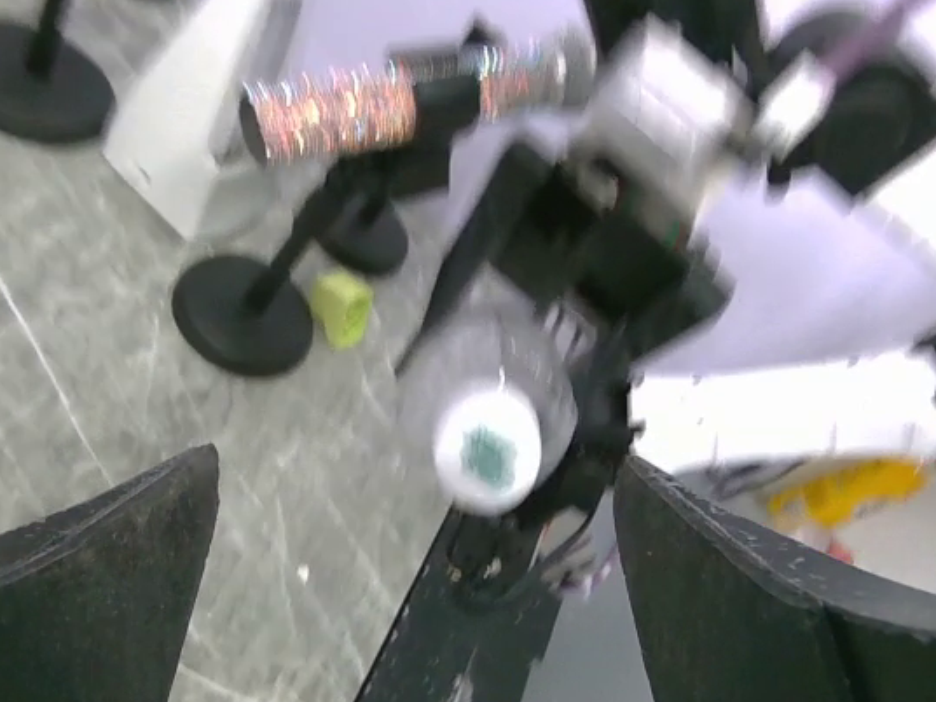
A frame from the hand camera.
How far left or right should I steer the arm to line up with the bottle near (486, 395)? Right by 1.7 cm
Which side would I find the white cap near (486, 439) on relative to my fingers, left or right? Right
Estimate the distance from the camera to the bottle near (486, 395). 17.9 cm
